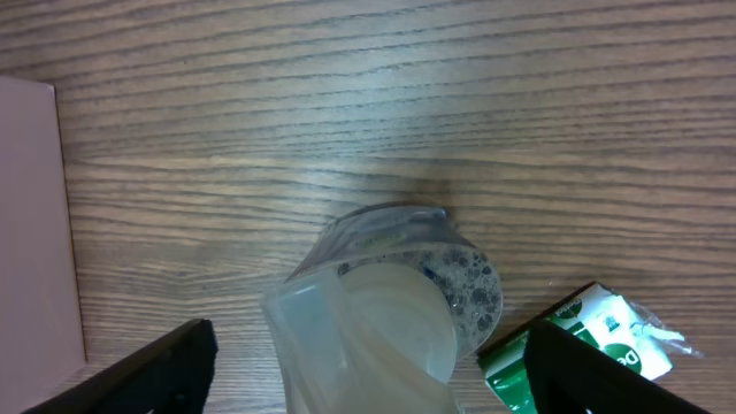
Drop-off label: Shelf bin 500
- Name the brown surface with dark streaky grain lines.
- wooden tabletop
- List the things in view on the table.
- clear container, green and white packet, pale pink object
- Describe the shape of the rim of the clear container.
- The rim of the clear container is round.
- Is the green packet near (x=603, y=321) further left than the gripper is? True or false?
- False
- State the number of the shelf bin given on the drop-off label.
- The shelf bin number is 500.
